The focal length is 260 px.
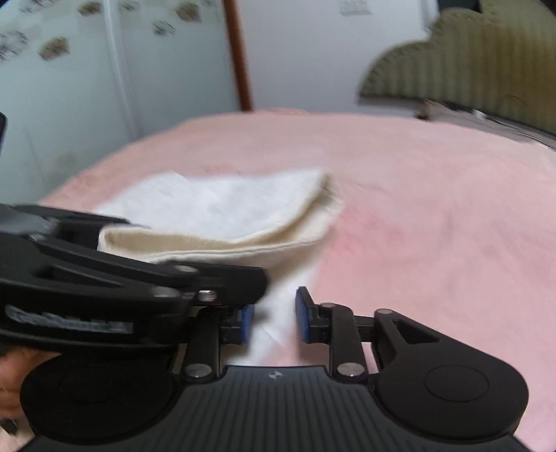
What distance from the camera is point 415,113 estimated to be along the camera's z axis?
1.14 metres

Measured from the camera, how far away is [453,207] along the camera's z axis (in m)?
0.26

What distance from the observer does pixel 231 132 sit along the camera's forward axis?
2.057ft

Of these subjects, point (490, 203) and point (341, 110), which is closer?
point (490, 203)

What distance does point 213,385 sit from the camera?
54 mm

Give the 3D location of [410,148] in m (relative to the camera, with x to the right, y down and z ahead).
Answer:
(0.253, -0.159, 0.420)

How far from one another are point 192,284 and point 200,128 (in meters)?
0.70

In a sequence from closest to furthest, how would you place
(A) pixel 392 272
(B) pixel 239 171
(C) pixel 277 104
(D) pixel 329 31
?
(A) pixel 392 272 → (B) pixel 239 171 → (D) pixel 329 31 → (C) pixel 277 104

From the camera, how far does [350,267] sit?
0.21 m

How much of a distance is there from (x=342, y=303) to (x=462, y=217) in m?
0.19

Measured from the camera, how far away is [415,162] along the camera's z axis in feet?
1.20

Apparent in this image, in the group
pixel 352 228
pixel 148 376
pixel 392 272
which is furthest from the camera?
pixel 352 228

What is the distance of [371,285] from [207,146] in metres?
0.49

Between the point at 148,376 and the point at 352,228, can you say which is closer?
the point at 148,376

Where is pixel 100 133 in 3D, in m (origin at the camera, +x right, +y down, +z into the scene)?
(-0.706, -0.419, 0.857)

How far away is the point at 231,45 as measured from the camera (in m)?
1.39

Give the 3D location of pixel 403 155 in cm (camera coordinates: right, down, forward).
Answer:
(22.2, -13.4, 39.4)

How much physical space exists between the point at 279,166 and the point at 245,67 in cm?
150.3

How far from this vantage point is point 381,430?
1.51 inches

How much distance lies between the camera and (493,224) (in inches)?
8.87

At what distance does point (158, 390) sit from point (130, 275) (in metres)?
0.05

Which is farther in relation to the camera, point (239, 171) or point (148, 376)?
point (239, 171)

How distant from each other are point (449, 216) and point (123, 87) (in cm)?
122.7
